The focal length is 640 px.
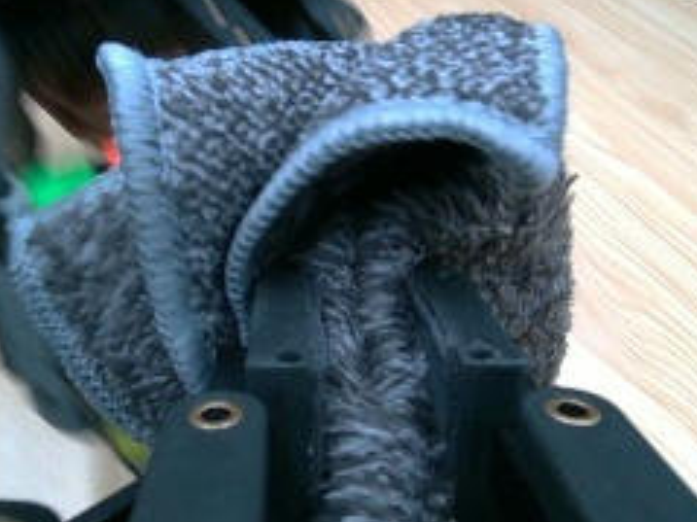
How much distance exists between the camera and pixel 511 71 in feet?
0.297

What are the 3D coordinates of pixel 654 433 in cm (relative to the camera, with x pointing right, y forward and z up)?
(11.1, 23.8, -6.3)

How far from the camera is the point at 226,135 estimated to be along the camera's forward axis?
8.5 centimetres

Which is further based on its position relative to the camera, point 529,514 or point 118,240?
point 118,240

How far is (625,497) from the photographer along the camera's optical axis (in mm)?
59

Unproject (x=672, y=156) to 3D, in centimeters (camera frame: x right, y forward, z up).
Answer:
(18.5, 37.6, 6.0)

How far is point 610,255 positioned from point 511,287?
0.756 ft

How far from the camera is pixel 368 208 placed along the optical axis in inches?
3.80

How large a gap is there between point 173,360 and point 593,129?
353 millimetres

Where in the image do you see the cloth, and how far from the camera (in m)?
[374, 164], 0.094 m

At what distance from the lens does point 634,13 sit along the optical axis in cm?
52.4

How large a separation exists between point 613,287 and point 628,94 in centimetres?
18.9

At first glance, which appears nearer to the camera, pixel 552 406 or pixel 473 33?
pixel 552 406

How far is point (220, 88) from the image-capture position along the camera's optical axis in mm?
85

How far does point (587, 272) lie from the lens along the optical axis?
0.975 feet

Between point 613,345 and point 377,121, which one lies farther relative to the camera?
point 613,345

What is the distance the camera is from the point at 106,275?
0.308ft

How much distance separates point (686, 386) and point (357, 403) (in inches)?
8.59
